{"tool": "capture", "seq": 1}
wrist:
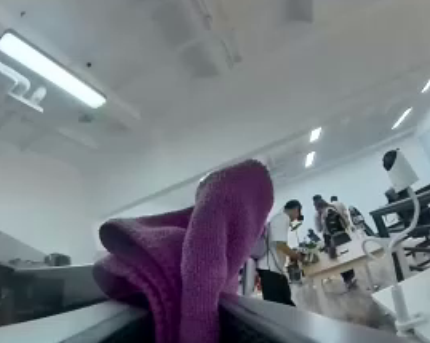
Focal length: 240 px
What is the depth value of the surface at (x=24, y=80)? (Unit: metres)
1.70
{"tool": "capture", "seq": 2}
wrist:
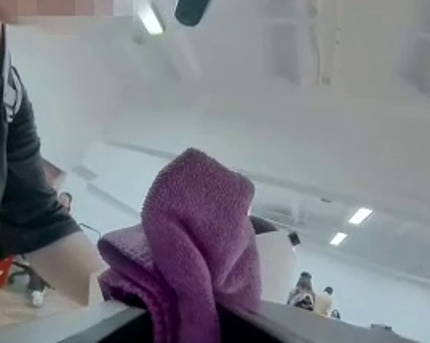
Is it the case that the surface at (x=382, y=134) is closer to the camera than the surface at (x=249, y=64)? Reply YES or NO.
YES
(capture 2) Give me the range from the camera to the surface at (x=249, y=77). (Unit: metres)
3.07
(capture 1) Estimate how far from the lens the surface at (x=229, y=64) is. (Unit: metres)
3.22
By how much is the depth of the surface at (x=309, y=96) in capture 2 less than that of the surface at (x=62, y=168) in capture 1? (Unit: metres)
0.65
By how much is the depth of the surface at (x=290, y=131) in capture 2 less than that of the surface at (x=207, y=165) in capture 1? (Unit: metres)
0.51
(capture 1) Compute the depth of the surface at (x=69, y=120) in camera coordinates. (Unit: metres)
2.87
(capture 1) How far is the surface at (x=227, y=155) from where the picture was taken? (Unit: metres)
3.16
